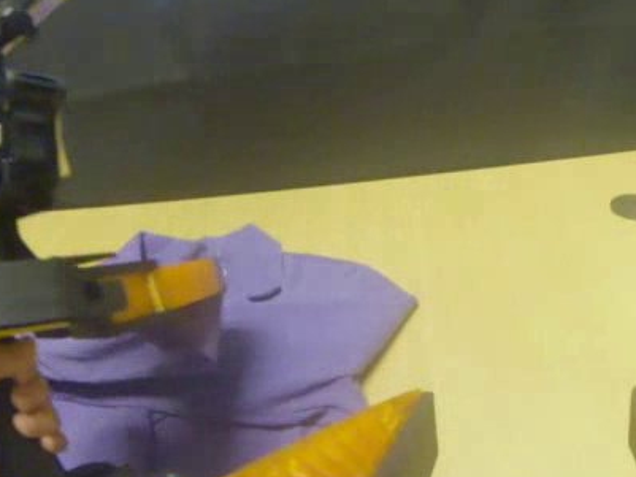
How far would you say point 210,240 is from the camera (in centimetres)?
59.2

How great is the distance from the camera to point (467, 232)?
0.51 meters

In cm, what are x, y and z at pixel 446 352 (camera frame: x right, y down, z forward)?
(9.4, 10.2, 38.1)

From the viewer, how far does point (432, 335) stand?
15.84 inches

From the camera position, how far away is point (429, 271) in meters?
0.47

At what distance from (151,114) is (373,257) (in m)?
0.39

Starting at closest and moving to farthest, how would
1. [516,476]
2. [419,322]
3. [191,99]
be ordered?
[516,476], [419,322], [191,99]

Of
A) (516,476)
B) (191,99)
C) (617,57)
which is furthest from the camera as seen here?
(191,99)

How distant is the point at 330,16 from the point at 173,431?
494 millimetres

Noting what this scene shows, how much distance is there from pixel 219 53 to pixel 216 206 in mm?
220

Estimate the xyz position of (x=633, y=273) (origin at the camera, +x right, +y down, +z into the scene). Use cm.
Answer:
(27.3, 4.3, 38.7)

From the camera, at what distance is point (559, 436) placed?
0.29 metres

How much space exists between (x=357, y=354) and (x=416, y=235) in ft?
0.60

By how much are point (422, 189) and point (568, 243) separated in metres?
0.21

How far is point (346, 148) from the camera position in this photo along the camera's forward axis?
0.64 meters

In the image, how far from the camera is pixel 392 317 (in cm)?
41.3

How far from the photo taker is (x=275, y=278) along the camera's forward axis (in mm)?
513

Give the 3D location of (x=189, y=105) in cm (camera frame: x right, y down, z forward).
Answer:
(-18.0, -18.3, 64.3)

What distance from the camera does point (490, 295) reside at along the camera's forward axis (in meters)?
0.42

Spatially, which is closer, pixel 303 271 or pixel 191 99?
pixel 303 271

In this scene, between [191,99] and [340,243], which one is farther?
[191,99]

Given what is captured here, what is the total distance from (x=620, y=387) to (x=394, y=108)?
0.44 metres

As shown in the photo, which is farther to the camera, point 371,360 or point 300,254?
point 300,254
